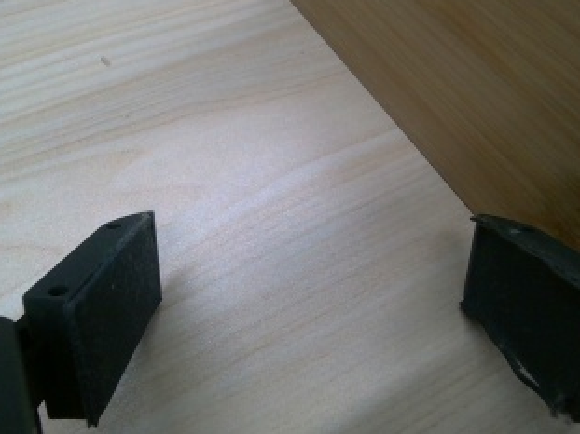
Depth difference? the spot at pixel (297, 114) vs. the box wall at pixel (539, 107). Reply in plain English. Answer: I'd say 4.6 cm.
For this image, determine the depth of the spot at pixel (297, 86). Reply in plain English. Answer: Close to 15.4 cm.
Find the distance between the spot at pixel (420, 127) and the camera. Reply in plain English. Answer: The camera is 14.0 cm from the spot at pixel (420, 127).
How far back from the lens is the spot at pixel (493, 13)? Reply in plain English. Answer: 10.2 cm or so.
